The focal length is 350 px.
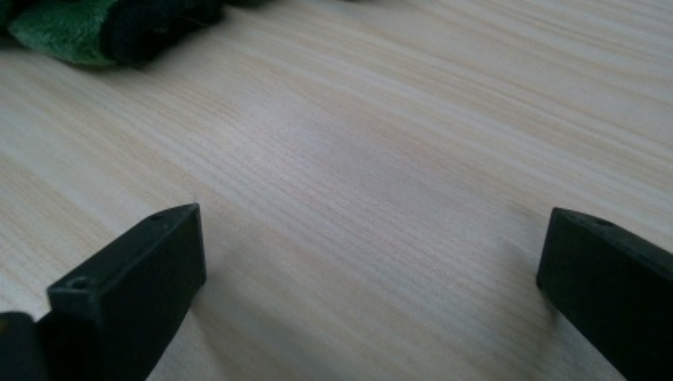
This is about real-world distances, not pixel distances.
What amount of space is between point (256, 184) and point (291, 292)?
0.120 feet

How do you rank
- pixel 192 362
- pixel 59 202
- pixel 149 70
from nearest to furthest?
pixel 192 362 < pixel 59 202 < pixel 149 70

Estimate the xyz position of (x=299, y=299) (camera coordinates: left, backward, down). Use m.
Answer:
(0.010, -0.095, 0.030)

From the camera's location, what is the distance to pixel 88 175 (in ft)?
0.371

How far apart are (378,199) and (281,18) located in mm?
94

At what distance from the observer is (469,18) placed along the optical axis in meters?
0.148

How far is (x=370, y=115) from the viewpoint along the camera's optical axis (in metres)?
0.124

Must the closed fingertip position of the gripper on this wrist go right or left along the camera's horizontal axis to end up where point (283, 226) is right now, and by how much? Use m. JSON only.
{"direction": "left", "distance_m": 0.025}

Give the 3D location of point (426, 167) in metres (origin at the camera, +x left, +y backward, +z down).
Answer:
(-0.030, -0.114, -0.008)

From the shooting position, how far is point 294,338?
9.0 cm

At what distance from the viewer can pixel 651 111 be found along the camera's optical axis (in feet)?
0.409

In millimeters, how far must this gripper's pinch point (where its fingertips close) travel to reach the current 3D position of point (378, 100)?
43

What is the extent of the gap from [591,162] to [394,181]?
67 millimetres

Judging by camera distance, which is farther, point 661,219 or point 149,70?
point 149,70

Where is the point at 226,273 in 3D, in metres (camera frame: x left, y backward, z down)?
(0.031, -0.098, 0.024)

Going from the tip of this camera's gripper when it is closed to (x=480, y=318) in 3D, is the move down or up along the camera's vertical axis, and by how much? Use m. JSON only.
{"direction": "down", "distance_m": 0.028}

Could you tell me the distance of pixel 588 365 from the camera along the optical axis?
0.287ft

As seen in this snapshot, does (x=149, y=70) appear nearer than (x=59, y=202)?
No

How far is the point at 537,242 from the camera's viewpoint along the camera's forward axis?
0.336ft

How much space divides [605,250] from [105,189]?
5.27 inches

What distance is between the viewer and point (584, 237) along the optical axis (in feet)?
0.228

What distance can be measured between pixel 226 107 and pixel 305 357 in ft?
0.290

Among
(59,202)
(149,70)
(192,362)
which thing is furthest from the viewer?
(149,70)

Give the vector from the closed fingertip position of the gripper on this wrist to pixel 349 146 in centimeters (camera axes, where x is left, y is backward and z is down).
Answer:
(0.4, -0.6, -2.1)

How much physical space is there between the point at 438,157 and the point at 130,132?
107mm

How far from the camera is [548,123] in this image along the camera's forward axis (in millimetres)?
123

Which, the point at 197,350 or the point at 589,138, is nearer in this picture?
the point at 197,350
